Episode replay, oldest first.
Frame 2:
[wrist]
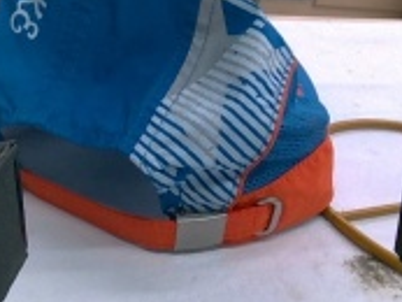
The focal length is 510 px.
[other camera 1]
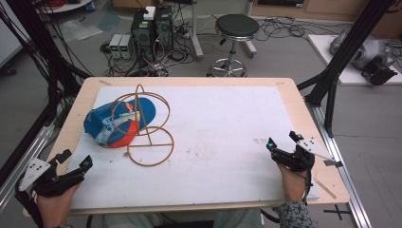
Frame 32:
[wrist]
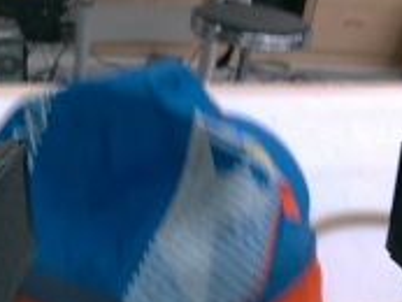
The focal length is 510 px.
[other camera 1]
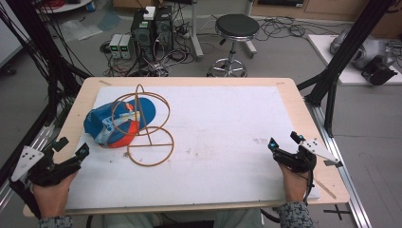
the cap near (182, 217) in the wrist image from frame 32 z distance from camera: 197 millimetres
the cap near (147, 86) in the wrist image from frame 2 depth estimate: 194 millimetres
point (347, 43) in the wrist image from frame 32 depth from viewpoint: 3192 millimetres
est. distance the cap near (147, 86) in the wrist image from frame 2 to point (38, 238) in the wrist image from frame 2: 74 millimetres
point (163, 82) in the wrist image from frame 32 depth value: 210 millimetres
